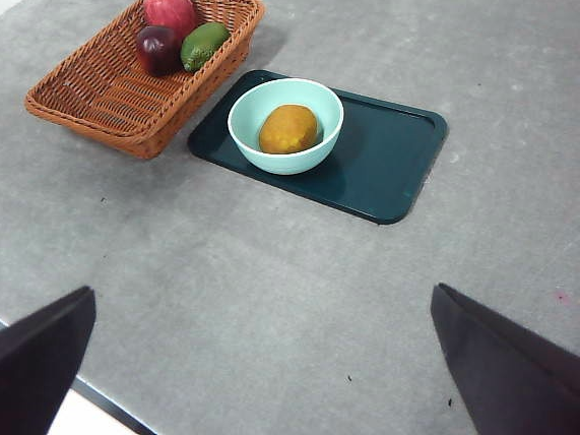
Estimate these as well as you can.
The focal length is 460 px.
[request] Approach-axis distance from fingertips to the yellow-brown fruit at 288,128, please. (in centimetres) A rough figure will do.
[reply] 36 cm forward.
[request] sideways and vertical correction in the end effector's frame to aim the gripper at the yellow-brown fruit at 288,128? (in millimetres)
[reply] Shift 27 mm to the right and 41 mm down.
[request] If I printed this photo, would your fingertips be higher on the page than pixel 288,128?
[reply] No.
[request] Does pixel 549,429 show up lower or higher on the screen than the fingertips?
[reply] In the 2D image, pixel 549,429 appears lower than the fingertips.
